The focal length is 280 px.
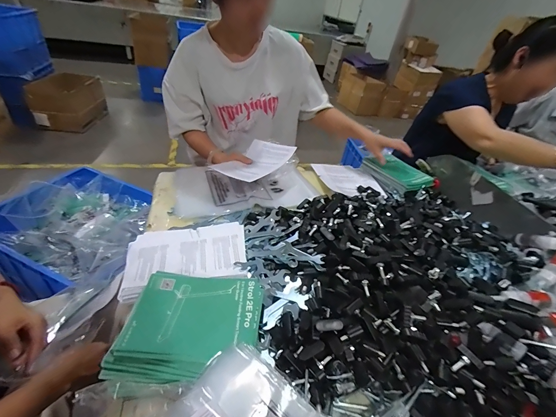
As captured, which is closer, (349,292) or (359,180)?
(349,292)

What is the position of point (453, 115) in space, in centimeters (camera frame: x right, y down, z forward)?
(56.4, -29.7, 89.2)

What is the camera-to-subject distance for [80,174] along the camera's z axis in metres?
1.289

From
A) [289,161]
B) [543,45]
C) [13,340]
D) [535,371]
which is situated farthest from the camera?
[543,45]

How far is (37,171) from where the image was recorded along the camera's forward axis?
191.7 cm

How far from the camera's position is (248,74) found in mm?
872

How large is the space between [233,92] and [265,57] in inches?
5.71

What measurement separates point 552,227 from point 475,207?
16.5cm

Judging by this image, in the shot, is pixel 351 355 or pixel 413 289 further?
pixel 413 289

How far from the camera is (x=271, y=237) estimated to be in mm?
586

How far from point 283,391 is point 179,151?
2.423 meters

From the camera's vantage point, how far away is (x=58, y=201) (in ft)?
3.806

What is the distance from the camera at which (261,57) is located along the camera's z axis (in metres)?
0.858

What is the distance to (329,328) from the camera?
402 mm

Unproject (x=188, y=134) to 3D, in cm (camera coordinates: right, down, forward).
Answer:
(-28.0, -23.3, 87.4)

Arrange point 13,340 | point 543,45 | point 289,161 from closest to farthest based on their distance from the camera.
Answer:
point 13,340, point 289,161, point 543,45

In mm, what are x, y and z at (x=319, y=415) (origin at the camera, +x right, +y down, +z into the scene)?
(50, 252, 339)

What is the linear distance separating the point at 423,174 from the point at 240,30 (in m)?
0.673

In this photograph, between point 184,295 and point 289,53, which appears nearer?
point 184,295

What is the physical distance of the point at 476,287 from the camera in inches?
18.61

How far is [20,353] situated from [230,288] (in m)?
0.328

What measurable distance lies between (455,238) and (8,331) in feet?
2.618

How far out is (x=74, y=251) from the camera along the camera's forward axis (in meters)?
1.063
